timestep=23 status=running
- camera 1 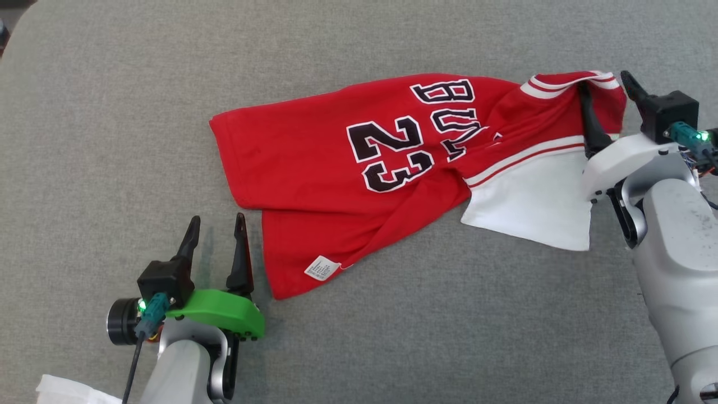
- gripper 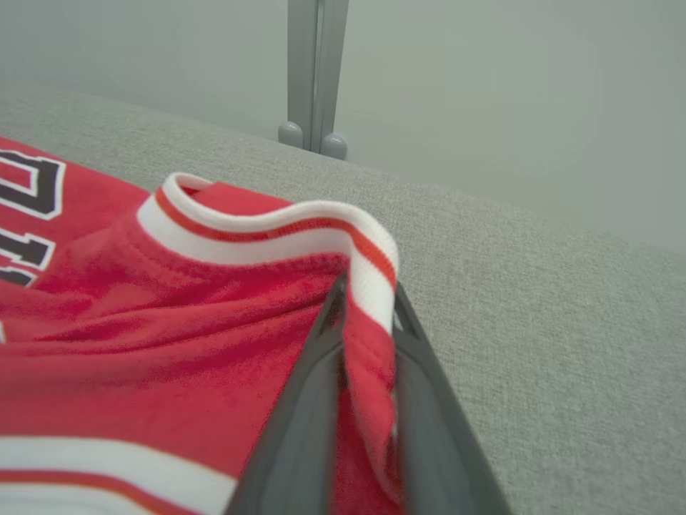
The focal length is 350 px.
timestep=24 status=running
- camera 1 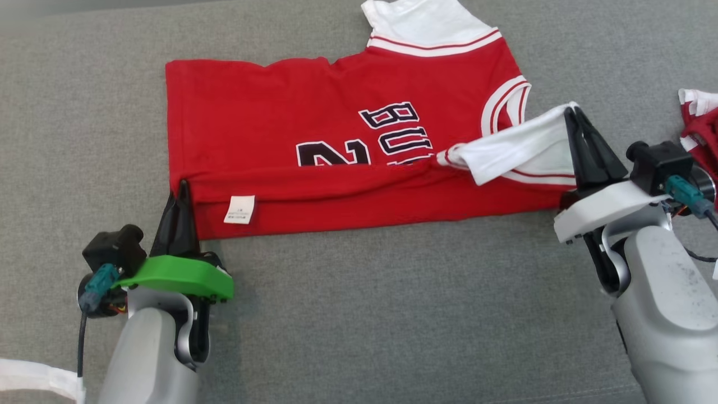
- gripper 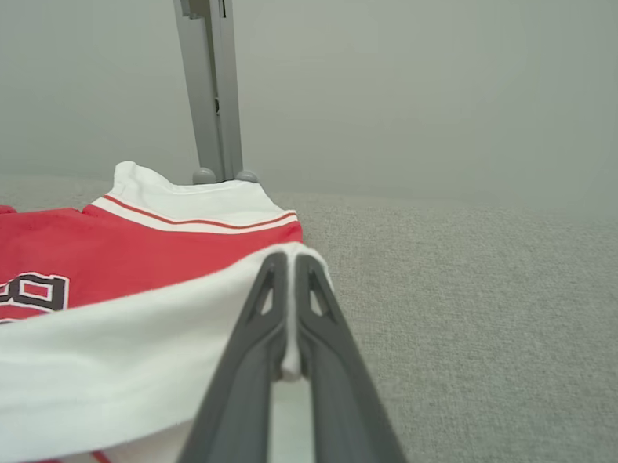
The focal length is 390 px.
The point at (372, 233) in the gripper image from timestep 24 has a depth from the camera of 30 cm.
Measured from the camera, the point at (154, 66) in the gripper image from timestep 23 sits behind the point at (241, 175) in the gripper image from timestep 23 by 30 cm.
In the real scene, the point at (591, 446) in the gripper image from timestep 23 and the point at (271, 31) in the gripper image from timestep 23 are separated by 54 cm, point to point.
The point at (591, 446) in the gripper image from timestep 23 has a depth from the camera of 14 cm.
